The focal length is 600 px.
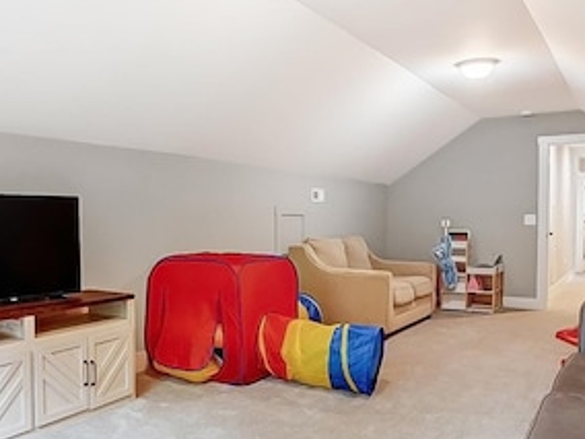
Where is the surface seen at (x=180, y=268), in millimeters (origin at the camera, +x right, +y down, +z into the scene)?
(-833, 362, 4308)

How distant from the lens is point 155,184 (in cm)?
458

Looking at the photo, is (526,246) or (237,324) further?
(526,246)

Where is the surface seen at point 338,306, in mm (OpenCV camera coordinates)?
(405, 845, 5983)

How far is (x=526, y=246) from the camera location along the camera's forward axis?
796 cm

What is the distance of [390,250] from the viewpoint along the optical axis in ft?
28.5

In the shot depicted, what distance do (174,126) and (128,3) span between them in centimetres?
147

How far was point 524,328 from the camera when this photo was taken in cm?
653

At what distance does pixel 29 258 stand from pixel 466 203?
622cm

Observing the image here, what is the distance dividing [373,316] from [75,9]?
13.2 ft

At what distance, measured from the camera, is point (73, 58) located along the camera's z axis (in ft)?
10.2

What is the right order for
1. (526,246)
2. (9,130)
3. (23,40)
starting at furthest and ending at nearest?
(526,246), (9,130), (23,40)

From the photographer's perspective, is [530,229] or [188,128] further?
[530,229]

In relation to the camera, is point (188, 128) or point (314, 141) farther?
point (314, 141)

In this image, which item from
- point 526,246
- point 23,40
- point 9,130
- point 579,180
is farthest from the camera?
point 579,180

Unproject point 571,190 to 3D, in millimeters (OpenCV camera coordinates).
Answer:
(4371, -438, 10754)

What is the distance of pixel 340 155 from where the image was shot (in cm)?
670

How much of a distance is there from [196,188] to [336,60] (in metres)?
1.48

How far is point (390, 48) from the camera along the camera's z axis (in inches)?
183

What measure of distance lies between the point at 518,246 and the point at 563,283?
2.73 meters

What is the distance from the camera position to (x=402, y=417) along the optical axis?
3.65 m

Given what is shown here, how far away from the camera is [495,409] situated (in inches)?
153

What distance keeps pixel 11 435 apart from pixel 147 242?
6.19 ft
